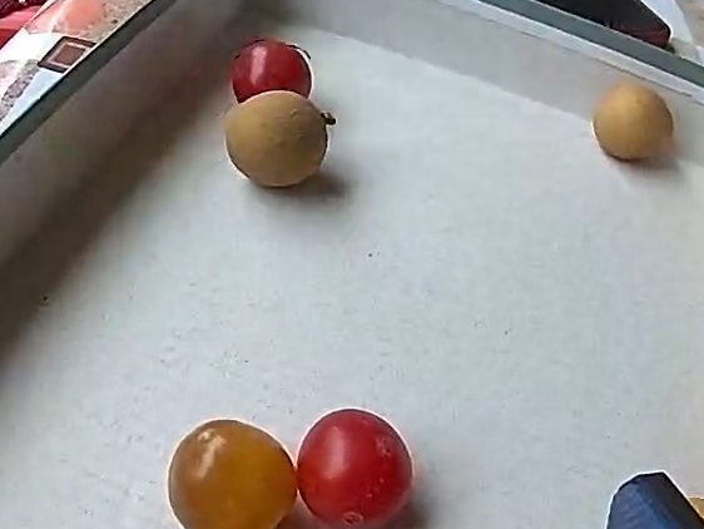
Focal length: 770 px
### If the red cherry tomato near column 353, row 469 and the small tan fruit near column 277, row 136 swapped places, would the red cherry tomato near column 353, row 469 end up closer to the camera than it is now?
No

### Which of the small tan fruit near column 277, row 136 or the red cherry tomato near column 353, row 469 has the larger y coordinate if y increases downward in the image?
The red cherry tomato

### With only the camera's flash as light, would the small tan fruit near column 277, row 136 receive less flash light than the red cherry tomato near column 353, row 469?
Yes

